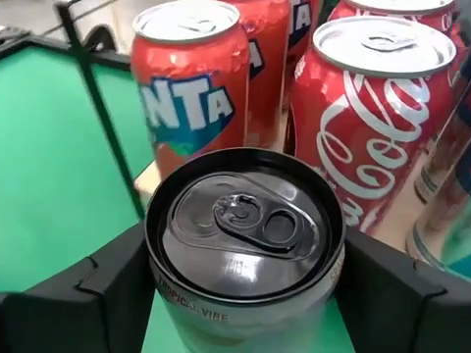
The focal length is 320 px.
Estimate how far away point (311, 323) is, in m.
0.087
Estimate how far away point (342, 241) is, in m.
0.079
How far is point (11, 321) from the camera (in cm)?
3.8
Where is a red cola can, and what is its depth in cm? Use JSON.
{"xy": [371, 93], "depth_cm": 11.8}
